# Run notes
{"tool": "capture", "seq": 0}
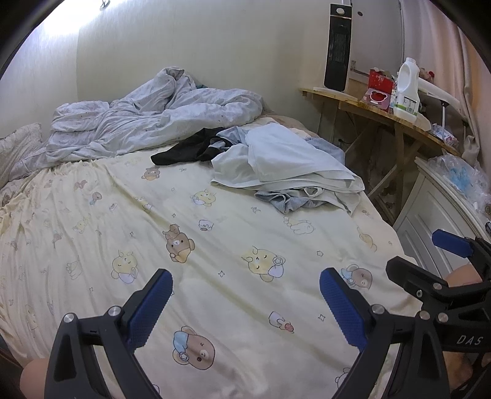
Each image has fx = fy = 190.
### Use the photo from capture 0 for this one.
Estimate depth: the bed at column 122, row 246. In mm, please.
269

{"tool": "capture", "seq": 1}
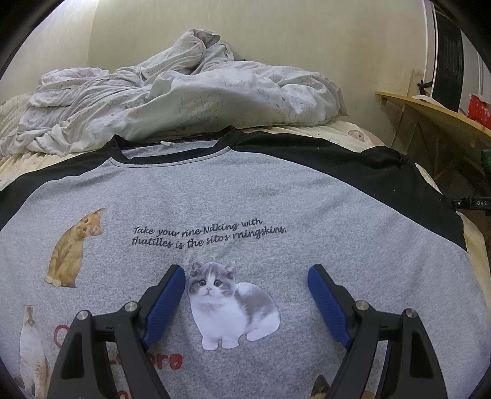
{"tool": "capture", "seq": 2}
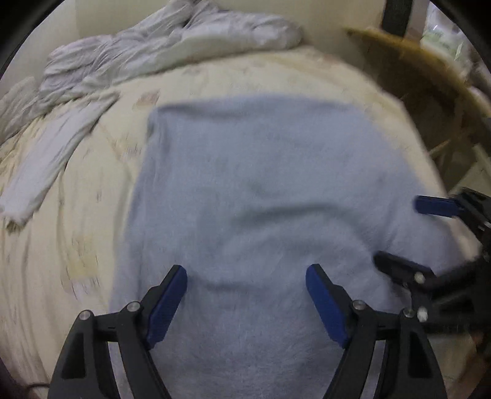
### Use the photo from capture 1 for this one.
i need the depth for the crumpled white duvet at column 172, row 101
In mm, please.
216

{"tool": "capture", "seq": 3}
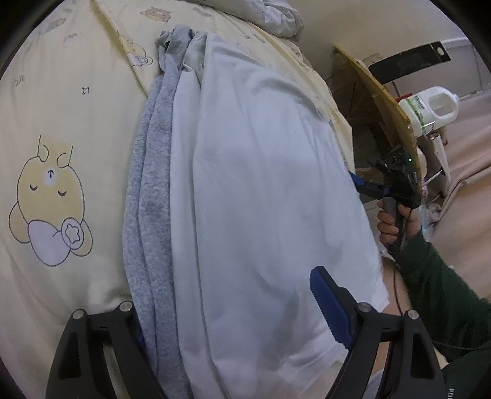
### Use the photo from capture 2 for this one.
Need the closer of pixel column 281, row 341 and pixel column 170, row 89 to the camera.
pixel column 281, row 341

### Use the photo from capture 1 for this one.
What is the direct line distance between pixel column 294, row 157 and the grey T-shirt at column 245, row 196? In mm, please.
92

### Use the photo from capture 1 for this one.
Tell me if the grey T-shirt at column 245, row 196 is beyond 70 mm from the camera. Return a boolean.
true

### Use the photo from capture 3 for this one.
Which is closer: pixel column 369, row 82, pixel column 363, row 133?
pixel column 369, row 82

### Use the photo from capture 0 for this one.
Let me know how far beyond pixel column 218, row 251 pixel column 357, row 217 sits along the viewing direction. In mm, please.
72

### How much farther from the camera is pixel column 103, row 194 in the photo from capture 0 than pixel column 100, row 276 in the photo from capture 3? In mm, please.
320

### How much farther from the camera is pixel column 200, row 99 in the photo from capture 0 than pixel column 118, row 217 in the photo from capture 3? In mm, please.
767

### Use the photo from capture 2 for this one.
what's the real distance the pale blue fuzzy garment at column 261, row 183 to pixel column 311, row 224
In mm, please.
51

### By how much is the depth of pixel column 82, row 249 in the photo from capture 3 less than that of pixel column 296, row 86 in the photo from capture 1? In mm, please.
325

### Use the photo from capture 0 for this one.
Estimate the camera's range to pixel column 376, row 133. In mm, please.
1045

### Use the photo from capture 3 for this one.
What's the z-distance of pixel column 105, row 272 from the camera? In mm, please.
75

